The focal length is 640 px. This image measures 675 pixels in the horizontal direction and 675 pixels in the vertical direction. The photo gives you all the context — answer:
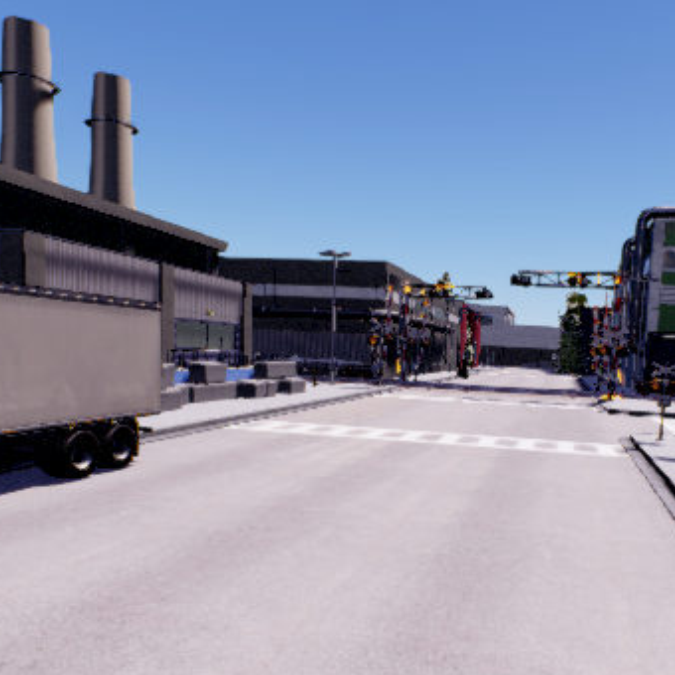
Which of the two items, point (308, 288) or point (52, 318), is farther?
point (308, 288)

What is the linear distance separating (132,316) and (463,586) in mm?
11137

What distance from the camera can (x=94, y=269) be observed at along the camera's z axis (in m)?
28.7

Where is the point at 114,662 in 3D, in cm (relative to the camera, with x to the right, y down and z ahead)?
(-214, 320, 634)

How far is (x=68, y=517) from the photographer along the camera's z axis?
38.5ft

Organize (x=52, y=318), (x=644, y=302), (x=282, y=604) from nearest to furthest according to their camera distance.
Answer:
(x=282, y=604) < (x=52, y=318) < (x=644, y=302)

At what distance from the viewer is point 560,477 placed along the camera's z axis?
51.6ft

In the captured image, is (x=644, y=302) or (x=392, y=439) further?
(x=644, y=302)

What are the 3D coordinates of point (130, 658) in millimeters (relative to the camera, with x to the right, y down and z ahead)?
(-2020, 3209, 6416)

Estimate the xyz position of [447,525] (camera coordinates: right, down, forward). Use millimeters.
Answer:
(2037, 3460, 11177)

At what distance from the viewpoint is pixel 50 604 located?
7.83 m

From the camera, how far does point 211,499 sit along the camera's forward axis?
42.9 ft

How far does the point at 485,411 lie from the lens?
110 feet

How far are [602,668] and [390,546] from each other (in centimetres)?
449

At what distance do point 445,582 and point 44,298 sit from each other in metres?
9.94

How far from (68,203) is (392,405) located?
67.6 ft

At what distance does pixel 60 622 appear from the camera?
24.0 feet

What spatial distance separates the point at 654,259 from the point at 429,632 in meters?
52.7

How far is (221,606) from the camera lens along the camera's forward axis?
7.65m

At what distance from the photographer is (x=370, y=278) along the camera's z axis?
6049 cm

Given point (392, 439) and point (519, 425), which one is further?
point (519, 425)

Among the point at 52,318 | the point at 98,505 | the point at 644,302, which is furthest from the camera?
the point at 644,302

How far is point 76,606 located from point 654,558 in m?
8.20
